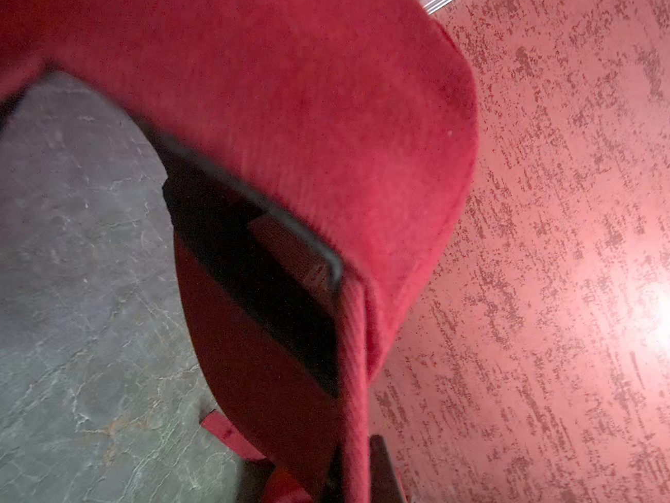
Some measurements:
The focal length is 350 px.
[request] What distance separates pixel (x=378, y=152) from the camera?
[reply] 0.07 m
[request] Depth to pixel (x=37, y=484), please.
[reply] 0.21 m
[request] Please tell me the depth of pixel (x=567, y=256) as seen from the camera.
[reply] 0.52 m
